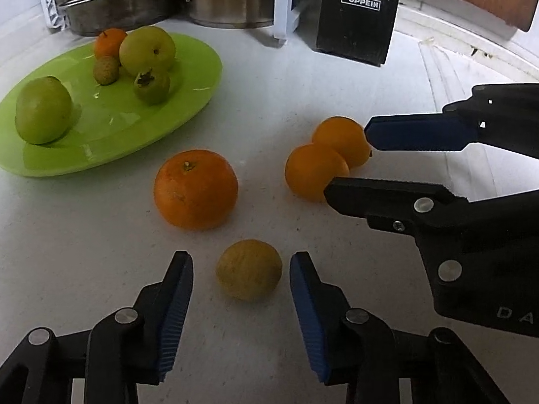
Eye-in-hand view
| breadth of the orange at (196, 186) (cm) | 4 |
| nearest to cam (the dish rack|the orange at (196, 186)) | orange |
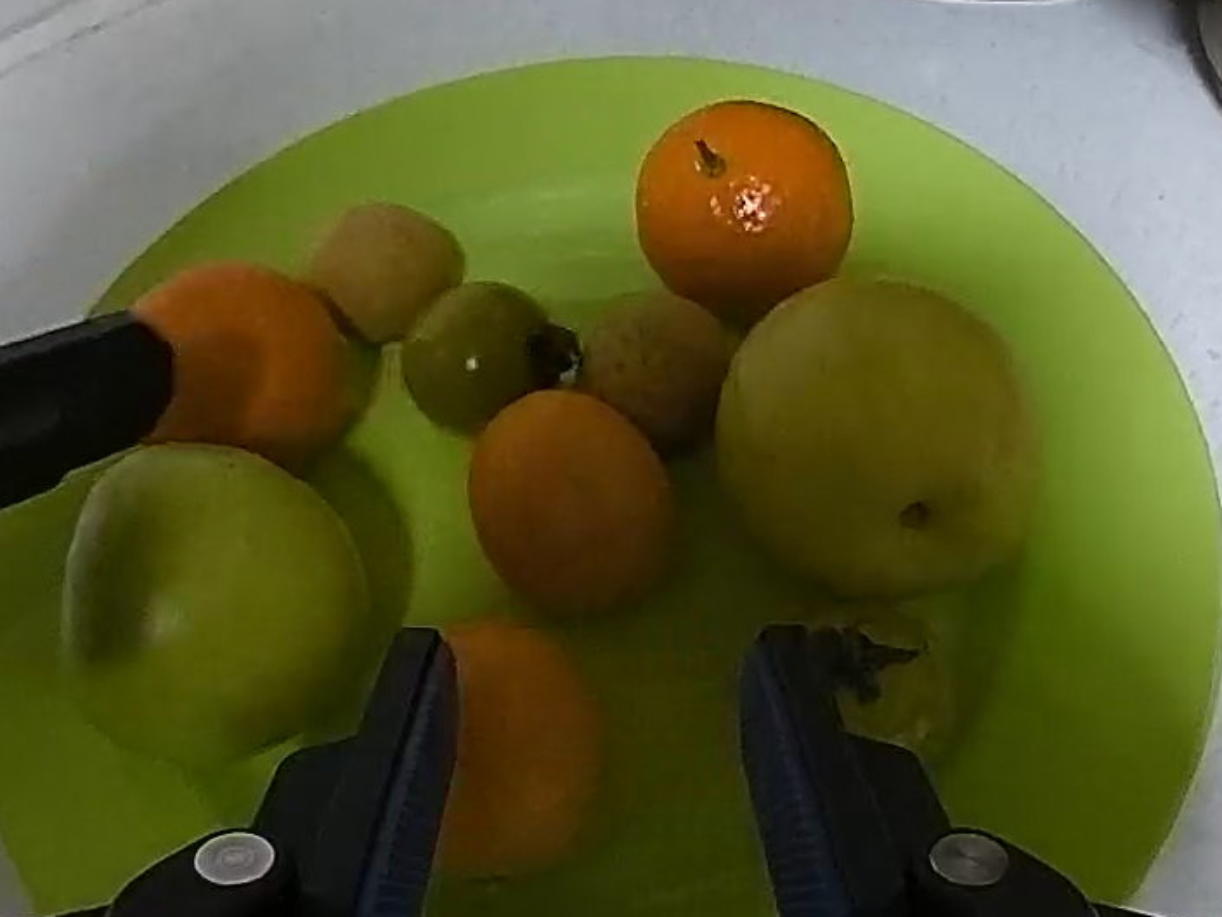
| breadth of the apple at (876, 432) (cm) | 5 |
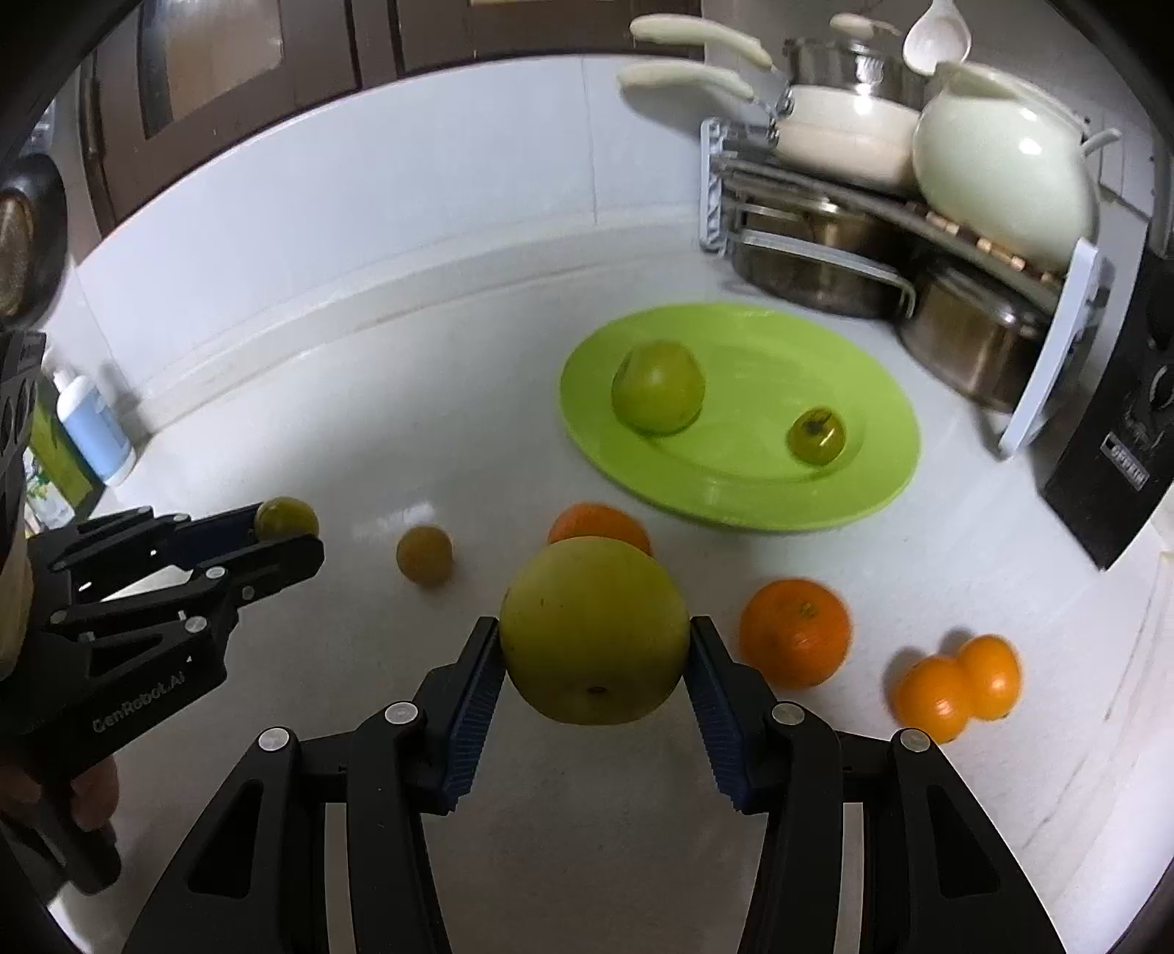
| breadth of the green apple at (658, 385) (cm) | 5 |
